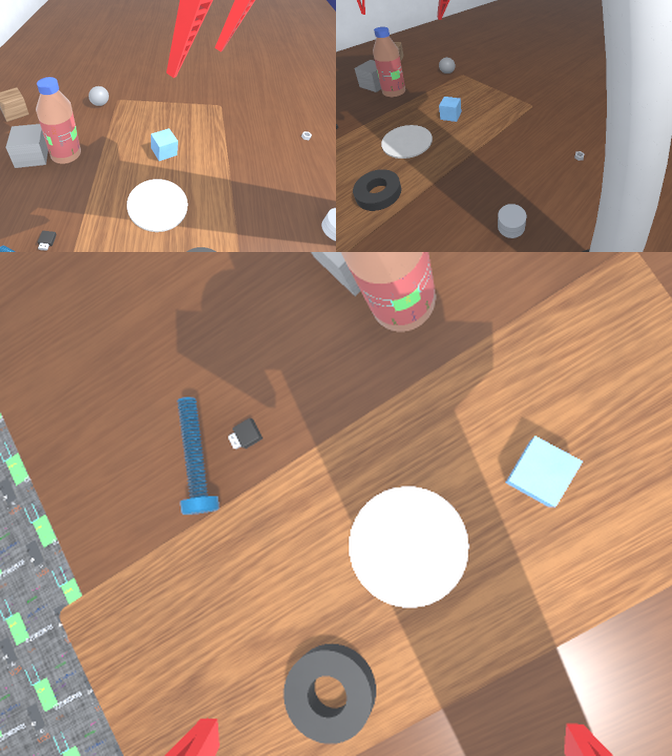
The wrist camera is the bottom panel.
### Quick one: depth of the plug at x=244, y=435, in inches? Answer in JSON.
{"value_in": 17.0}

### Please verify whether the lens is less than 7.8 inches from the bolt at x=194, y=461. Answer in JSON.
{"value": false}

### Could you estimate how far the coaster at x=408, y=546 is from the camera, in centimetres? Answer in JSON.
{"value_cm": 39.8}

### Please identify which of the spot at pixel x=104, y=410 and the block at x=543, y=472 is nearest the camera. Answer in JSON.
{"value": "block at x=543, y=472"}

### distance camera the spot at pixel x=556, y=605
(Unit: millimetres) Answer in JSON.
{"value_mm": 371}

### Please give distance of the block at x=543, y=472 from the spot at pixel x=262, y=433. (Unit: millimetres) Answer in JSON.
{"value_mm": 236}

